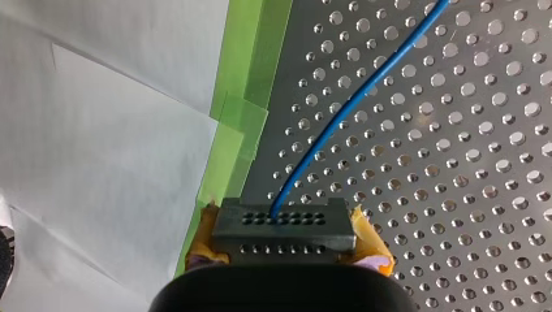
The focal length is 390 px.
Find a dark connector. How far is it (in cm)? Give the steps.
Pixel: (283, 225)
Edge pixels: (211, 230), (353, 230)
Apparent span = 353 - 211 = 142 px
Real span ≈ 4.3 cm
Depth = focal length · real span / apparent span = 390 · 4.3 / 142 = 11.8 cm
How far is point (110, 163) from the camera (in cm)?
41.2
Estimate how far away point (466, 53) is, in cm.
25.4
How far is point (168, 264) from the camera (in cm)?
40.9
